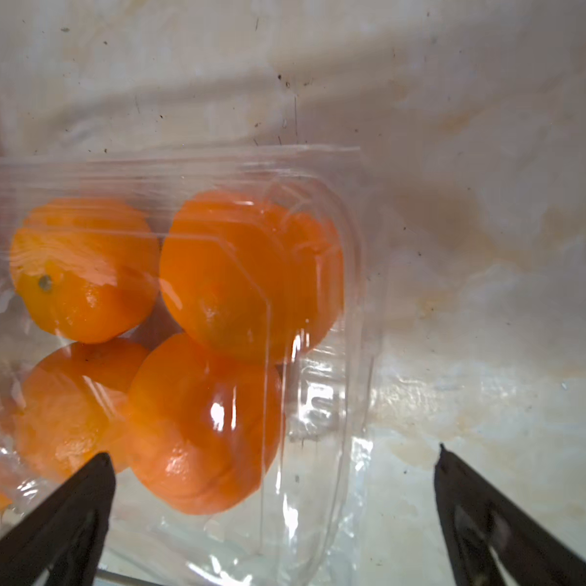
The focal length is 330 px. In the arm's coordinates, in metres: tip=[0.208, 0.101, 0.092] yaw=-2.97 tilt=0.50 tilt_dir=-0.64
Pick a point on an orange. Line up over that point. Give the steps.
Orange: at (205, 401)
Where the gripper would land: (329, 371)
Gap right in the image: about -0.041 m
Gap up in the image: about 0.001 m
Image right, in the arm's axes = (cos(yaw), sin(yaw)) = (cos(-2.97), sin(-2.97)) = (-0.985, -0.171)
Image up, in the arm's axes = (-sin(yaw), cos(yaw)) = (0.171, -0.985)
Move = gap right * image right + gap up * image up = -0.041 * (-0.985, -0.171) + 0.001 * (0.171, -0.985) = (0.041, 0.006) m
Goal = tip + move = (0.208, 0.101) + (0.041, 0.006) = (0.249, 0.107) m
Distance to move = sqrt(0.041^2 + 0.006^2) = 0.041 m
Lined up to begin with (within 0.02 m)? 0.041 >= 0.02, so no
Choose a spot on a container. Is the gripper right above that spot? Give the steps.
Container: at (124, 316)
Where the gripper would land: (329, 371)
Gap right in the image: about -0.104 m
Gap up in the image: about 0.028 m
Image right, in the arm's axes = (cos(yaw), sin(yaw)) = (cos(-2.97), sin(-2.97)) = (-0.985, -0.171)
Image up, in the arm's axes = (-sin(yaw), cos(yaw)) = (0.171, -0.985)
Move = gap right * image right + gap up * image up = -0.104 * (-0.985, -0.171) + 0.028 * (0.171, -0.985) = (0.107, -0.010) m
Goal = tip + move = (0.208, 0.101) + (0.107, -0.010) = (0.315, 0.091) m
Distance to move = sqrt(0.107^2 + (-0.010)^2) = 0.107 m
Lined up (within 0.02 m)? 0.107 >= 0.02, so no
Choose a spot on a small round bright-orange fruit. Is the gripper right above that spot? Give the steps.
Small round bright-orange fruit: at (85, 397)
Where the gripper would land: (329, 371)
Gap right in the image: about -0.119 m
Gap up in the image: about -0.012 m
Image right, in the arm's axes = (cos(yaw), sin(yaw)) = (cos(-2.97), sin(-2.97)) = (-0.985, -0.171)
Image up, in the arm's axes = (-sin(yaw), cos(yaw)) = (0.171, -0.985)
Move = gap right * image right + gap up * image up = -0.119 * (-0.985, -0.171) + (-0.012) * (0.171, -0.985) = (0.115, 0.032) m
Goal = tip + move = (0.208, 0.101) + (0.115, 0.032) = (0.323, 0.133) m
Distance to move = sqrt(0.115^2 + 0.032^2) = 0.119 m
Lined up (within 0.02 m)? 0.119 >= 0.02, so no
